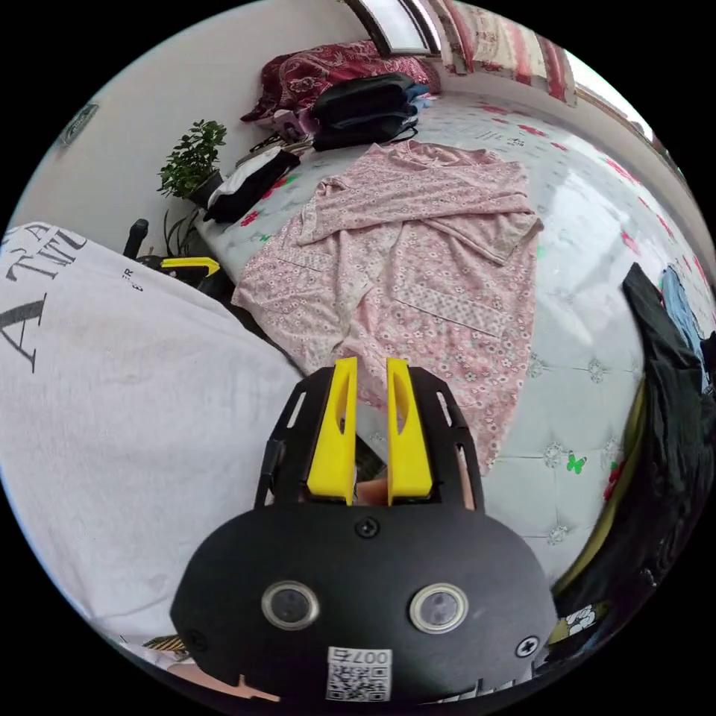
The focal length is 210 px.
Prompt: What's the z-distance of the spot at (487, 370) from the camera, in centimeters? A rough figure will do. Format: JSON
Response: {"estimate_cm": 22}

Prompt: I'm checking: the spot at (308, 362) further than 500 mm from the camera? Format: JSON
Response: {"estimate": false}

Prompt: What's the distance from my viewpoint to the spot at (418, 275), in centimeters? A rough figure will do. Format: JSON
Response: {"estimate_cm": 29}

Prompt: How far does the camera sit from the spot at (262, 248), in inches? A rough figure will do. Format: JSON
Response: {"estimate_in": 17}

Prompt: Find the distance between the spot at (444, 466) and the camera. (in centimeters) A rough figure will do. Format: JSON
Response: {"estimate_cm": 6}

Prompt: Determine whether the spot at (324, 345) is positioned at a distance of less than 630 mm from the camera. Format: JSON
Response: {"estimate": true}

